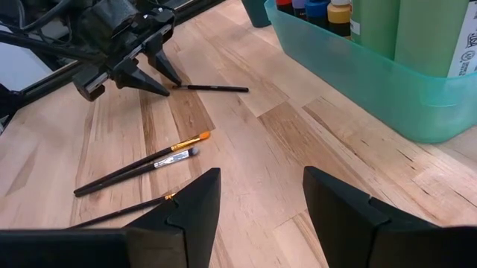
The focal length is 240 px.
(1) Horizontal and vertical move so the jaws point at the green tray seen at [358, 82], in centimetres?
Solution: 8.7 centimeters to the right, 2.5 centimeters up
(2) Would the hand remain short of the green tray seen at [358, 82] following a 8.5 centimeters forward move along its axis? Write 1 for yes and 0 for no.
Solution: 1
